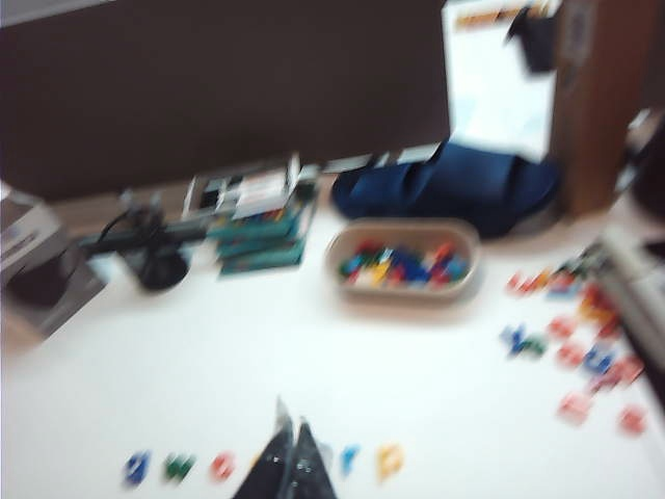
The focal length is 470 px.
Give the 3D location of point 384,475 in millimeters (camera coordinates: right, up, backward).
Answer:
(44, -215, -448)

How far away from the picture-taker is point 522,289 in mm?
557

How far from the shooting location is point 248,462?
1.601 feet

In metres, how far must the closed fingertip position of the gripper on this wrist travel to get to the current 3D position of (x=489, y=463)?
0.402

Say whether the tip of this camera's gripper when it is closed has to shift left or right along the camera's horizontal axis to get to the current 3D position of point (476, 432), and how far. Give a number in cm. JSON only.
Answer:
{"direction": "right", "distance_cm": 14.1}

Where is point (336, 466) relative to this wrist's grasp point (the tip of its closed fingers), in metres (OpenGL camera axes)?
(0.007, -0.177, -0.369)

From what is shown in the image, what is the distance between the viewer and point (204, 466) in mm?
497

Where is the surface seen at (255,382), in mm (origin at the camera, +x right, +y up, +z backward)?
(-98, -157, -554)

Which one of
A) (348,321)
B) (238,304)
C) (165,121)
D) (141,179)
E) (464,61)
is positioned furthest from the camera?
(464,61)

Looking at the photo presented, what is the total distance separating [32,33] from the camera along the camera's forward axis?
651 mm

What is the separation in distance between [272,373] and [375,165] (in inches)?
14.62

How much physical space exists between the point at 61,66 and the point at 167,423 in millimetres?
526

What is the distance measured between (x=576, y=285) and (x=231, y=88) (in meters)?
0.532

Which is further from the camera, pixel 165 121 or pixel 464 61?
pixel 464 61

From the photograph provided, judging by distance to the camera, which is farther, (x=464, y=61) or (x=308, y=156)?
(x=464, y=61)

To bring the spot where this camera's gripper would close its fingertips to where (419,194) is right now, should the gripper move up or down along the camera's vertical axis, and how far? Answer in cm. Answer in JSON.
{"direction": "up", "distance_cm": 10.5}

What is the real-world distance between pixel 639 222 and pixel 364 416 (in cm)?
41.6

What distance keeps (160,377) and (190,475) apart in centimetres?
14.1

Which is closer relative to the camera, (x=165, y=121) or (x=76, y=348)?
(x=76, y=348)

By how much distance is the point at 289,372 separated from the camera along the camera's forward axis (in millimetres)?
553

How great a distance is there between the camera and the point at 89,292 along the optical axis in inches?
28.32

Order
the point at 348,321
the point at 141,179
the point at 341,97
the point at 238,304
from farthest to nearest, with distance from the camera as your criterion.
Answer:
the point at 141,179
the point at 341,97
the point at 238,304
the point at 348,321

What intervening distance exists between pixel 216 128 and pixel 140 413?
428 mm

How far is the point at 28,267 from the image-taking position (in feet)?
2.102

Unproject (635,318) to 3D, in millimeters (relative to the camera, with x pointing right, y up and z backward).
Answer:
(305, -73, -488)

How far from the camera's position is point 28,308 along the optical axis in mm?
657

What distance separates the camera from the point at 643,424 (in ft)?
1.399
